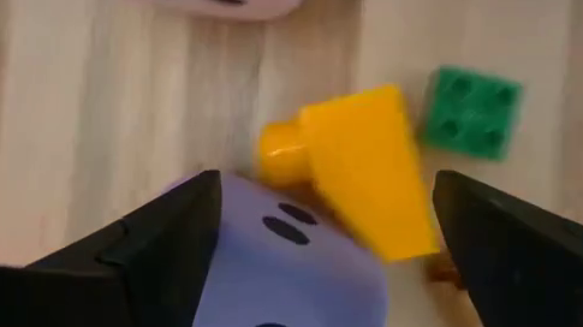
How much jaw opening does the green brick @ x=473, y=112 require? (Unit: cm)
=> 3
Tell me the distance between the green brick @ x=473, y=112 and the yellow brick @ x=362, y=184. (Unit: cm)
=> 5
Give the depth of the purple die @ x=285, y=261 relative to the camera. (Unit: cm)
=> 10
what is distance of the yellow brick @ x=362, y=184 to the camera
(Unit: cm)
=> 14
